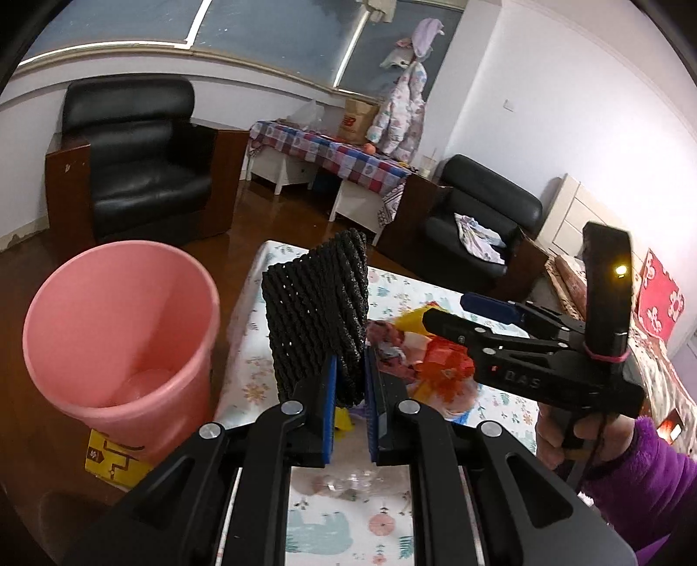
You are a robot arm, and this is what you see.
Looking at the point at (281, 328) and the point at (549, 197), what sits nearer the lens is the point at (281, 328).
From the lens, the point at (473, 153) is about 172.0 cm away.
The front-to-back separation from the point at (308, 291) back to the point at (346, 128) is 160.0 cm.
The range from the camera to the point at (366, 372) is 9.9 cm.
